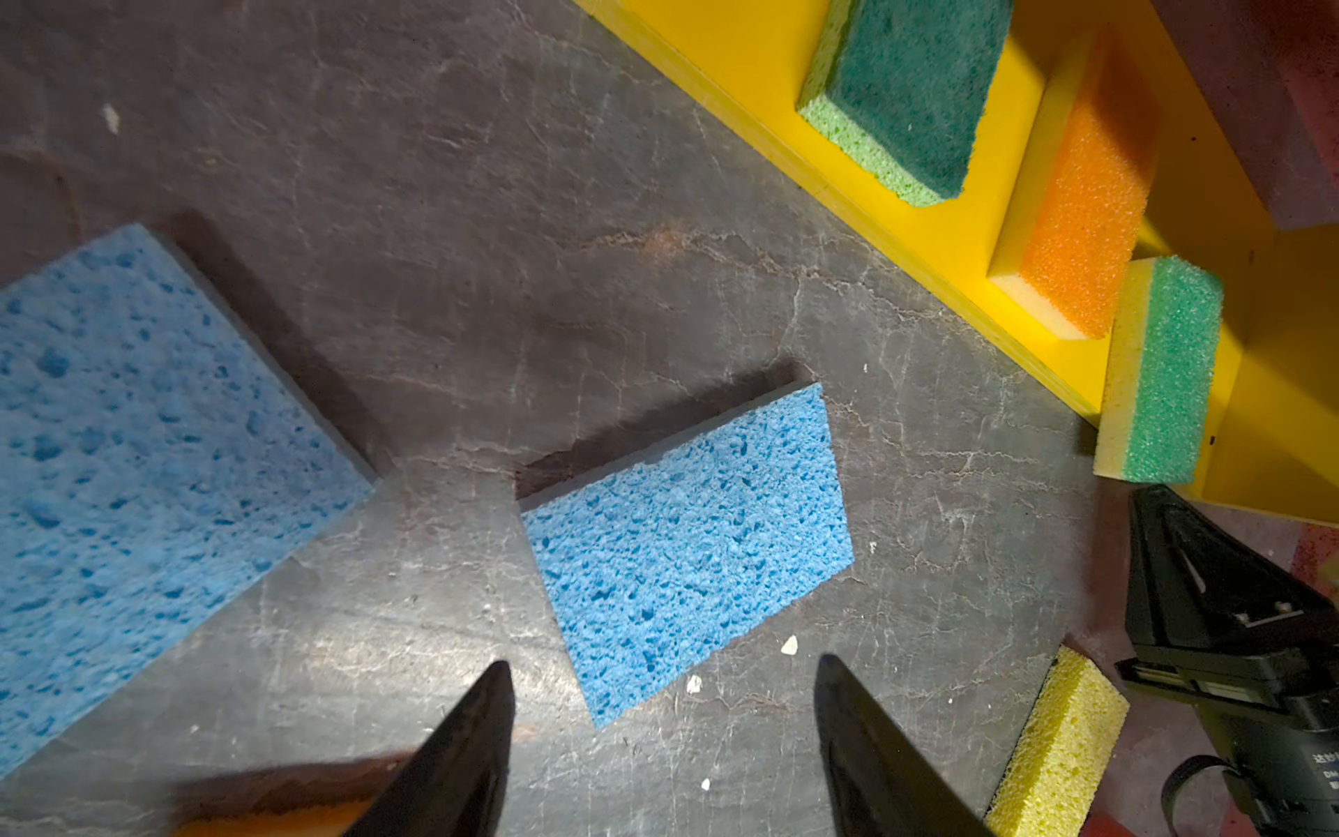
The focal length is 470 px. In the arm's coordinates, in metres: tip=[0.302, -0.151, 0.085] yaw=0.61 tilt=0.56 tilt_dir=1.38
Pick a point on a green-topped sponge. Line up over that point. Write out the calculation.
Green-topped sponge: at (1169, 312)
Where the gripper would land: (580, 570)
Offset right in the image ≈ 0.326 m
Offset up in the image ≈ 0.089 m
Image right, in the arm's axes = (cos(yaw), sin(yaw)) = (cos(0.61), sin(0.61)) = (0.820, 0.573)
Image up, in the arm's axes = (-sin(yaw), cos(yaw)) = (-0.573, 0.820)
Move = offset right × image right + offset up × image up = 0.326 × (0.820, 0.573) + 0.089 × (-0.573, 0.820) = (0.216, 0.260) m
Target = tip + move = (0.302, -0.151) + (0.216, 0.260) = (0.518, 0.109) m
Distance to move = √(0.216² + 0.260²) = 0.338 m
Lined up to begin with (within 0.02 m)? 0.338 ≥ 0.02, so no
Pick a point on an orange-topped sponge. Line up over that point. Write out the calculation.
Orange-topped sponge: at (1090, 158)
Where the gripper would land: (580, 570)
Offset right in the image ≈ 0.234 m
Offset up in the image ≈ 0.150 m
Image right, in the arm's axes = (cos(yaw), sin(yaw)) = (cos(0.61), sin(0.61)) = (0.820, 0.573)
Image up, in the arm's axes = (-sin(yaw), cos(yaw)) = (-0.573, 0.820)
Move = offset right × image right + offset up × image up = 0.234 × (0.820, 0.573) + 0.150 × (-0.573, 0.820) = (0.106, 0.257) m
Target = tip + move = (0.302, -0.151) + (0.106, 0.257) = (0.408, 0.106) m
Distance to move = √(0.106² + 0.257²) = 0.278 m
Lined up to begin with (within 0.02 m)? 0.278 ≥ 0.02, so no
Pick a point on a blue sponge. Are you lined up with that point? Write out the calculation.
Blue sponge: at (699, 533)
Where the gripper would land: (580, 570)
Offset right in the image ≈ 0.043 m
Offset up in the image ≈ 0.006 m
Image right, in the arm's axes = (cos(yaw), sin(yaw)) = (cos(0.61), sin(0.61)) = (0.820, 0.573)
Image up, in the arm's axes = (-sin(yaw), cos(yaw)) = (-0.573, 0.820)
Move = offset right × image right + offset up × image up = 0.043 × (0.820, 0.573) + 0.006 × (-0.573, 0.820) = (0.032, 0.030) m
Target = tip + move = (0.302, -0.151) + (0.032, 0.030) = (0.334, -0.121) m
Distance to move = √(0.032² + 0.030²) = 0.044 m
Lined up (within 0.02 m)? 0.044 ≥ 0.02, so no
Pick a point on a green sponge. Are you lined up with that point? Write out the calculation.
Green sponge: at (904, 65)
Where the gripper would land: (580, 570)
Offset right in the image ≈ 0.114 m
Offset up in the image ≈ 0.160 m
Image right, in the arm's axes = (cos(yaw), sin(yaw)) = (cos(0.61), sin(0.61)) = (0.820, 0.573)
Image up, in the arm's axes = (-sin(yaw), cos(yaw)) = (-0.573, 0.820)
Move = offset right × image right + offset up × image up = 0.114 × (0.820, 0.573) + 0.160 × (-0.573, 0.820) = (0.002, 0.197) m
Target = tip + move = (0.302, -0.151) + (0.002, 0.197) = (0.304, 0.046) m
Distance to move = √(0.002² + 0.197²) = 0.197 m
Lined up (within 0.02 m)? 0.197 ≥ 0.02, so no
